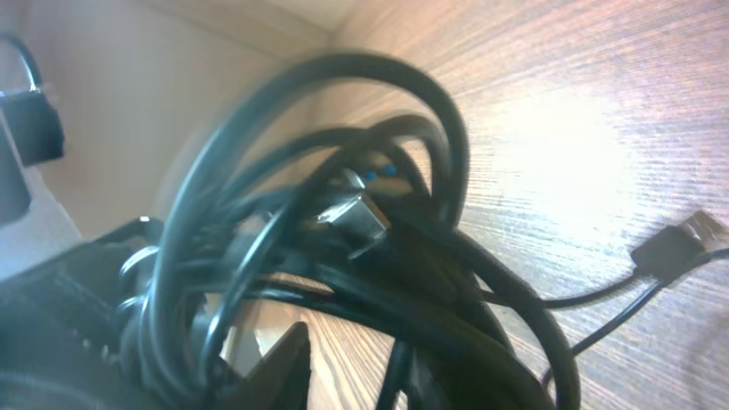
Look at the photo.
(1) The small plug @ (684, 242): left or right of the hand? Reply in plain English.
Solution: Hmm, right.
(2) Tell me whether the coil @ (342, 229) is above or below the gripper axis in the wrist view, and how far. Reply in plain English.
Solution: Should be 32 millimetres up.
(3) Estimate how far the coil @ (342, 229) sits to the left or right of the gripper tips. Reply in plain English.
Solution: Roughly 4 millimetres left.
(4) how far do the fingers have to go forward to get to the small plug @ (684, 242)
Reply in plain English.
Solution: 75 millimetres more.
